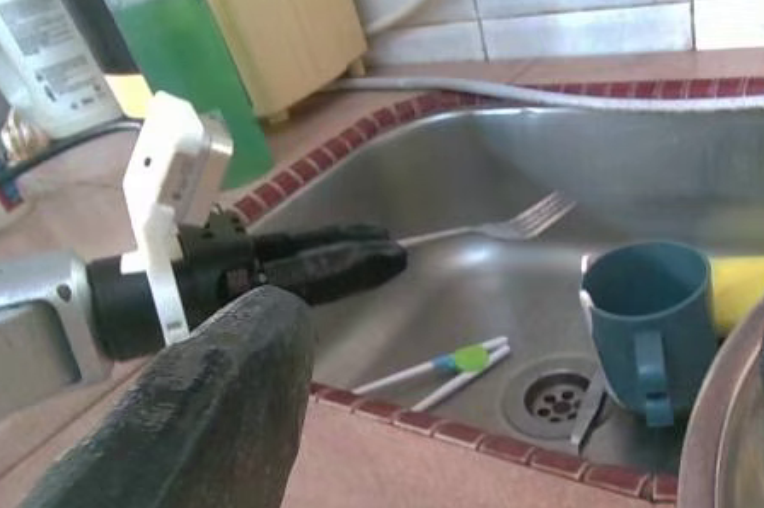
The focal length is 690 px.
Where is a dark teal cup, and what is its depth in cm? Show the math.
Location: (647, 288)
Endpoints: (643, 244), (657, 426)
Size in pixels = √((657 - 643)² + (426 - 244)²) = 183 px
Real size ≈ 11.7 cm
Depth = focal length × real size / size in pixels = 690 × 11.7 / 183 = 44.1 cm
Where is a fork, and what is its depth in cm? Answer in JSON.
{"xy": [541, 215], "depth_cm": 58.2}
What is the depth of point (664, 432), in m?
0.432
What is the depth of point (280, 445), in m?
0.084
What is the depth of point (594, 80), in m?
0.527
